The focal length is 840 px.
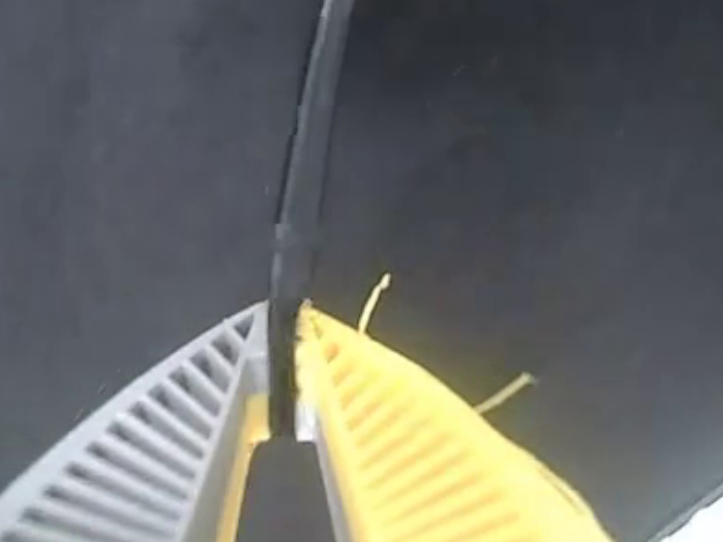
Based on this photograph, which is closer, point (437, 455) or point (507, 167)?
point (437, 455)

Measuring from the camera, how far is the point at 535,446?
22.2 cm

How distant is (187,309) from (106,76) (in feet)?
0.183

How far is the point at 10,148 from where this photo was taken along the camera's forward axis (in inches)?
6.08

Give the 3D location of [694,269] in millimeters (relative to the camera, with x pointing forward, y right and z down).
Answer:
(191, 75, -1)

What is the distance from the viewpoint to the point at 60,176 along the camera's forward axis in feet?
0.521

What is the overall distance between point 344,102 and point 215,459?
7.9 centimetres

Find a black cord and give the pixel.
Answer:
(333, 58)

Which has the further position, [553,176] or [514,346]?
[514,346]

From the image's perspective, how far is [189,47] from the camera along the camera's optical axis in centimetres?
14.7

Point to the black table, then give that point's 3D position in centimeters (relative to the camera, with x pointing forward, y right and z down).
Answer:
(19,2), at (13.9, -5.7, -4.5)

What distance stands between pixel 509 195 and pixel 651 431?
0.088 metres

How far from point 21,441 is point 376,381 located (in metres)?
0.121

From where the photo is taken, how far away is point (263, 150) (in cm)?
16.0

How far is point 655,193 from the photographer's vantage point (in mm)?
177

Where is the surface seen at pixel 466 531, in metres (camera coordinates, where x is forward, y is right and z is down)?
(0.089, 0.011, 0.027)

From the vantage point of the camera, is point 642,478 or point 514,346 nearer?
point 514,346

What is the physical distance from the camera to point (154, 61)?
148mm

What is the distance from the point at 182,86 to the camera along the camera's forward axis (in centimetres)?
15.1
